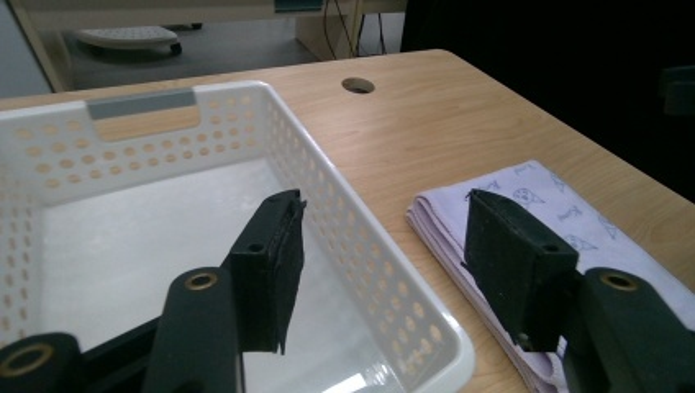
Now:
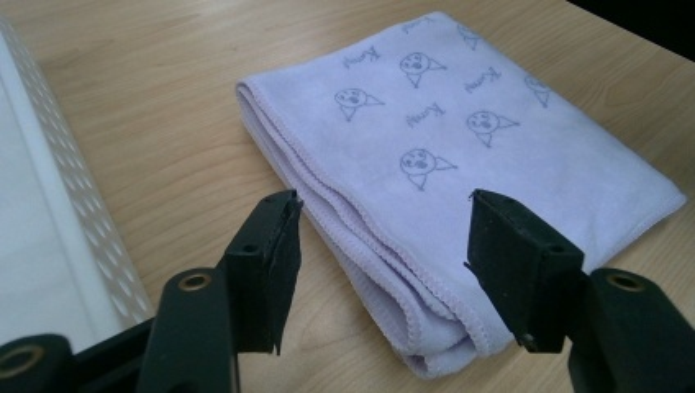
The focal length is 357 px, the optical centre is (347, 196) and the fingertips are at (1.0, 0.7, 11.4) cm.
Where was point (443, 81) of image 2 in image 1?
[543, 210]
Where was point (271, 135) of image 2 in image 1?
[443, 233]
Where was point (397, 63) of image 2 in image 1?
[511, 193]
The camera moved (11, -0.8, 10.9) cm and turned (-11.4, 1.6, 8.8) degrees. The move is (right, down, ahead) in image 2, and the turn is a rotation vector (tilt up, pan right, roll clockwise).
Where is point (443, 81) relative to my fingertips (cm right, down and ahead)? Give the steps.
Match in image 1: (543, 210)
Lens distortion: small
Corrected for the turn = (543, 210) rotated by (11.4, -1.6, -8.8) degrees = (528, 109)
Shift in x = 528 - 443 = 85 px
Pixels from centre = 528 - 347 = 181 px
Depth = (focal length · move right - pixels from centre · move ahead) / shift = (357 · 11 - 181 · 10.9) / 85 = (3927 - 1972.9) / 85 = 1954.1 / 85 = 23.0 cm
Right of the camera = (x - centre x) · depth / focal length = (443 - 347) · 23.0 / 357 = 6.2 cm
Down from the camera = (y - centre y) · depth / focal length = (81 - 196) · 23.0 / 357 = -7.4 cm
From the fingertips = (right, down, depth) - fingertips = (6.2, -7.4, 23.0) - (1.0, 0.7, 11.4) = (5.2, -8.1, 11.6) cm
Would closing now pinch that exact spot? no
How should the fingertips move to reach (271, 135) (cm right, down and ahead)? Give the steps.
Match in image 1: (443, 233)
Lens distortion: small
Corrected for the turn = (443, 233) rotated by (11.4, -1.6, -8.8) degrees = (432, 148)
Shift in x = 432 - 271 = 161 px
Pixels from centre = 432 - 347 = 85 px
Depth = (focal length · move right - pixels from centre · move ahead) / shift = (357 · 11 - 85 · 10.9) / 161 = (3927 - 926.5) / 161 = 3000.5 / 161 = 18.6 cm
Right of the camera = (x - centre x) · depth / focal length = (271 - 347) · 18.6 / 357 = -4.0 cm
Down from the camera = (y - centre y) · depth / focal length = (135 - 196) · 18.6 / 357 = -3.2 cm
From the fingertips = (right, down, depth) - fingertips = (-4.0, -3.2, 18.6) - (1.0, 0.7, 11.4) = (-5.0, -3.9, 7.2) cm
Would closing now pinch that exact spot? no
